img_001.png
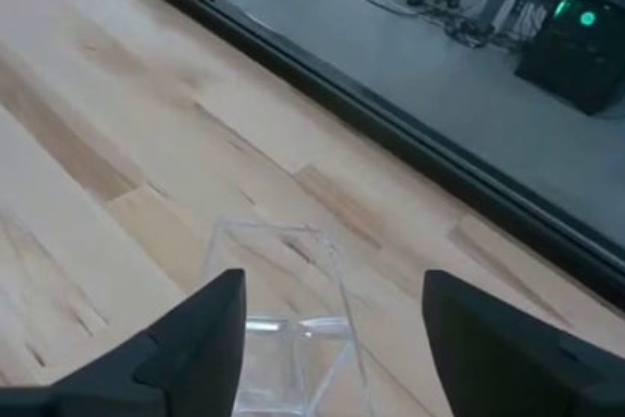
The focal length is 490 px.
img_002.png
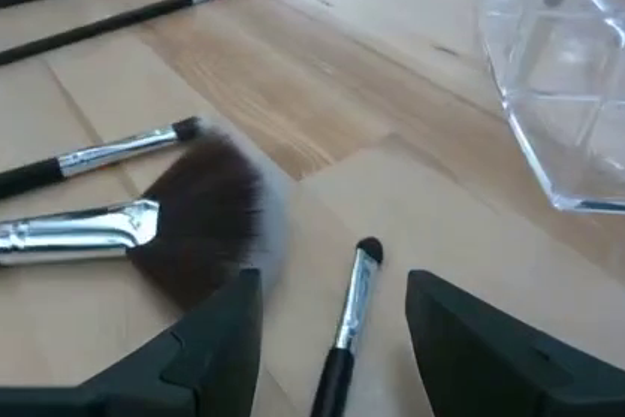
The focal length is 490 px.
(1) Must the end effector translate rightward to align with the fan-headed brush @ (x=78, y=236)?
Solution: no
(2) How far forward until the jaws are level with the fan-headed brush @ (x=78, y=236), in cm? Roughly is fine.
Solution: about 3 cm
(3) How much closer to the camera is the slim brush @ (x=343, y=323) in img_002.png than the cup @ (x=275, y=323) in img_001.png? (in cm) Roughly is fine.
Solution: 17 cm
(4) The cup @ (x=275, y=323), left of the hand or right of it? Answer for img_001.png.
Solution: left
